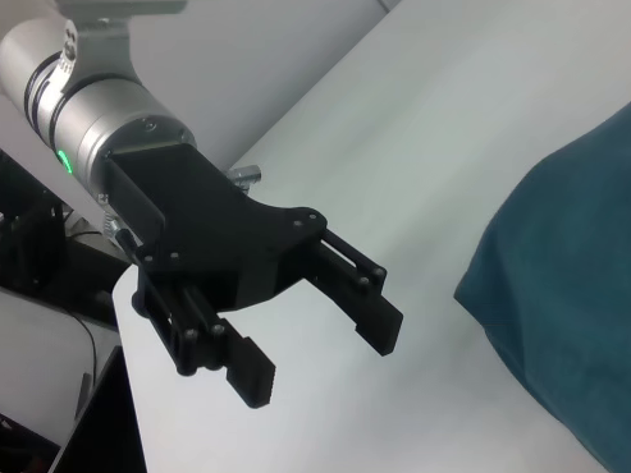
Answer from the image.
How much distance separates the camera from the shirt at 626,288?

361 millimeters

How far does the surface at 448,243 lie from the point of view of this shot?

478 millimeters

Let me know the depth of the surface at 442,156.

553 millimeters

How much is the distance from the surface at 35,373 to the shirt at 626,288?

1720 millimeters

